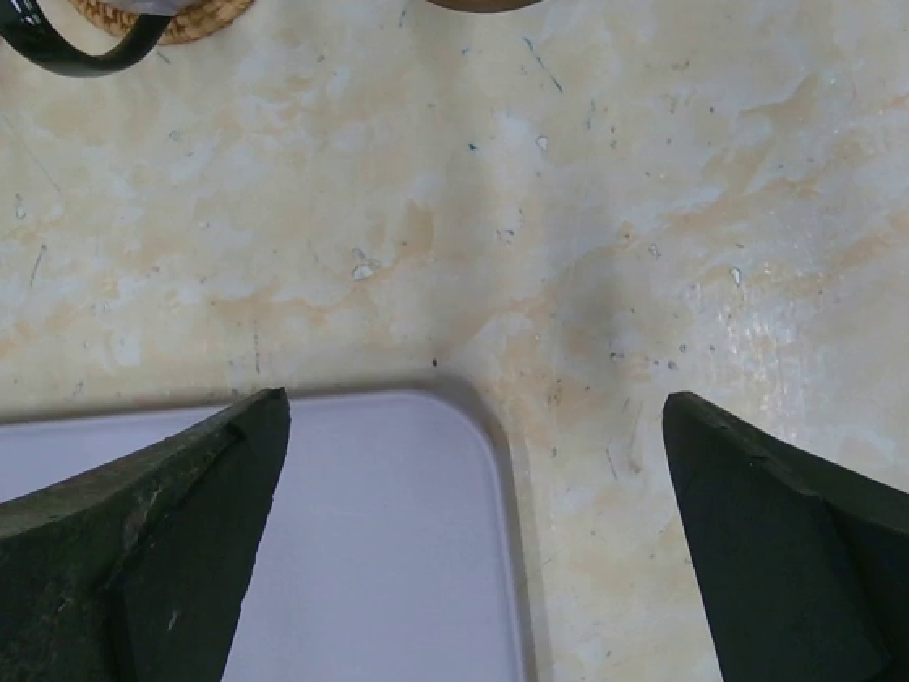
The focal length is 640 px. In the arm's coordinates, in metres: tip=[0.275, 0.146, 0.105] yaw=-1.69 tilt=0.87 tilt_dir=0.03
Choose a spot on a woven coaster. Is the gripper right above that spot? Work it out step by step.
Woven coaster: at (224, 5)
Spot straight below the gripper: (523, 370)
Gap right in the image ≈ -0.114 m
Gap up in the image ≈ 0.139 m
Image right, in the arm's axes = (cos(yaw), sin(yaw)) = (cos(-1.69), sin(-1.69)) = (-0.119, -0.993)
Image up, in the arm's axes = (-sin(yaw), cos(yaw)) = (0.993, -0.119)
Move = gap right × image right + gap up × image up = -0.114 × (-0.119, -0.993) + 0.139 × (0.993, -0.119) = (0.152, 0.097) m
New position = tip + move = (0.275, 0.146) + (0.152, 0.097) = (0.427, 0.243) m
Length of the move = √(0.152² + 0.097²) = 0.180 m
Lined up (within 0.02 m)? 0.180 ≥ 0.02, so no
